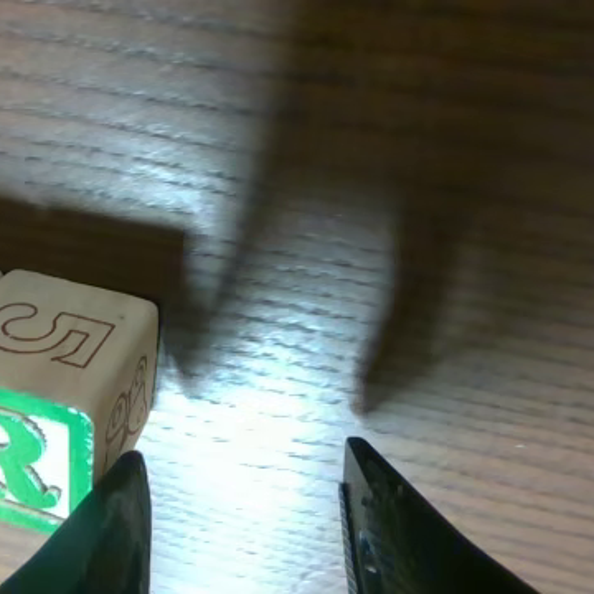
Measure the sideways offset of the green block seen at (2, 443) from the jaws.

Looks like 3 cm to the left.

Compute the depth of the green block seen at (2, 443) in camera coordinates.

8 cm or so.

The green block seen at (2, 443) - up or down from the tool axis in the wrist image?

Shift up.

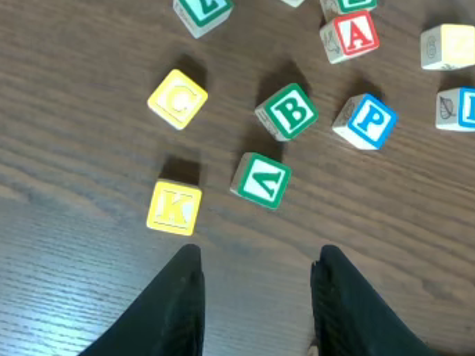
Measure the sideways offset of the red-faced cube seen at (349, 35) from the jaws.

Looks like 7 cm to the right.

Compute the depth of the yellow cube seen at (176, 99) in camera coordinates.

30 cm or so.

